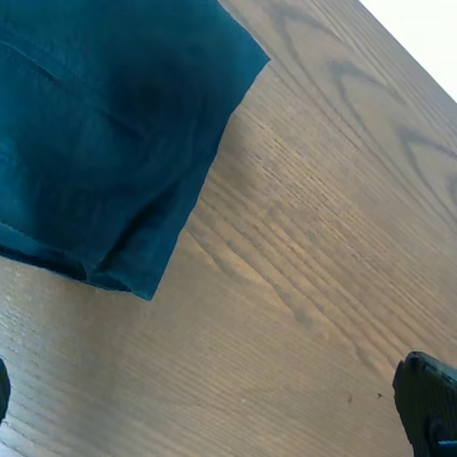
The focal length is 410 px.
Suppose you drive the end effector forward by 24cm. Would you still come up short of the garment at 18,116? No.
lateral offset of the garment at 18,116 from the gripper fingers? Left 11.3cm.
